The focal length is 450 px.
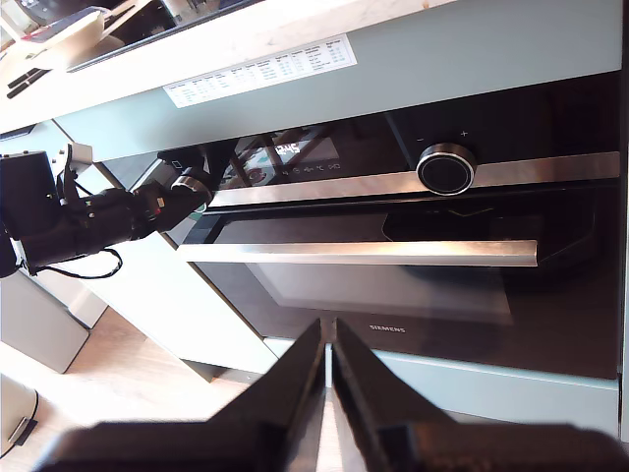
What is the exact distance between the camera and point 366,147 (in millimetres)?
378

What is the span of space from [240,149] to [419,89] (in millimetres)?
199

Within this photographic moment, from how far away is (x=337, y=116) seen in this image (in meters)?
0.357

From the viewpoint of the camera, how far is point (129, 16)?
22.30 inches

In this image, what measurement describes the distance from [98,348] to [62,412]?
9.54 inches

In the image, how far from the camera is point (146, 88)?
15.03 inches

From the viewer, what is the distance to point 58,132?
1.691 ft

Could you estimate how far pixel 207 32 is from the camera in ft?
1.153

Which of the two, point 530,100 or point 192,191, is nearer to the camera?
point 530,100

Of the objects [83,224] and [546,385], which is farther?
[546,385]

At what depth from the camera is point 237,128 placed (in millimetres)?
408

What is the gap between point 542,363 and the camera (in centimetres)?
55.7

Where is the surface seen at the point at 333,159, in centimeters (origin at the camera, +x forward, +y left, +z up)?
(40.5, -1.2, 6.8)

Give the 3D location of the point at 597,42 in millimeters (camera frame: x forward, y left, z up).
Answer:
(248, -153, 107)

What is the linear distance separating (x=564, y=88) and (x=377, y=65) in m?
0.119

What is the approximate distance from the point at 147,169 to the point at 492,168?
36.6cm

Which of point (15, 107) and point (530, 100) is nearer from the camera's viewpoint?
point (530, 100)

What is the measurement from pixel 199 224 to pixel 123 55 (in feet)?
0.764

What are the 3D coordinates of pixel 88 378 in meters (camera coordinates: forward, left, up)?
(1.606, 0.827, -0.512)

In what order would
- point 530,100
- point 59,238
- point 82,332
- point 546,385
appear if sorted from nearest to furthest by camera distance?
1. point 530,100
2. point 59,238
3. point 546,385
4. point 82,332

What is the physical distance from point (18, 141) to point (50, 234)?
235mm

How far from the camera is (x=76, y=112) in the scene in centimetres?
47.4

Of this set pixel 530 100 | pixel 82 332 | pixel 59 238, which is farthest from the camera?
pixel 82 332
